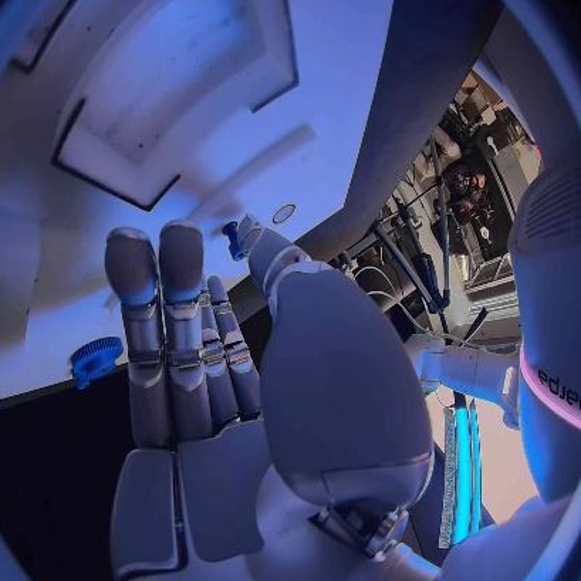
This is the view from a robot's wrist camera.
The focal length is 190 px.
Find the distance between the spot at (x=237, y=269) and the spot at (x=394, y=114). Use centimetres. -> Roughly 19.4 centimetres in a straight line.
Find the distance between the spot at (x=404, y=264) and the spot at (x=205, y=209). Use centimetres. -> Roughly 63.1 centimetres in a straight line.
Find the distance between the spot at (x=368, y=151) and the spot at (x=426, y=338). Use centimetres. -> Roughly 44.8 centimetres in a straight line.
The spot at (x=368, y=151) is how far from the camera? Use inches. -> 6.2 inches from the camera.
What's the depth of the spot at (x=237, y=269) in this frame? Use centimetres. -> 20.6 centimetres, roughly.
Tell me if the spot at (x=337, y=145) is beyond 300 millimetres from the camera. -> no
